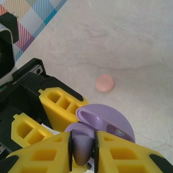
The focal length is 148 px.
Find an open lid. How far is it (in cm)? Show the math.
Location: (108, 121)
Endpoints: (77, 109), (132, 127)
Size in pixels = √((132 − 77)² + (127 − 109)²) = 58 px
Real size ≈ 4.2 cm
Depth = focal length × real size / size in pixels = 148 × 4.2 / 58 = 10.7 cm
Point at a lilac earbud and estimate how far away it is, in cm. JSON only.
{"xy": [82, 145], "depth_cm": 8.5}
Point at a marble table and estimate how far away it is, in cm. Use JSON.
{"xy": [157, 50], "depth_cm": 38.1}
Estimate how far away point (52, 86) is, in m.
0.13
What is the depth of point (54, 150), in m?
0.07
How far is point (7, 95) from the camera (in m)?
0.12
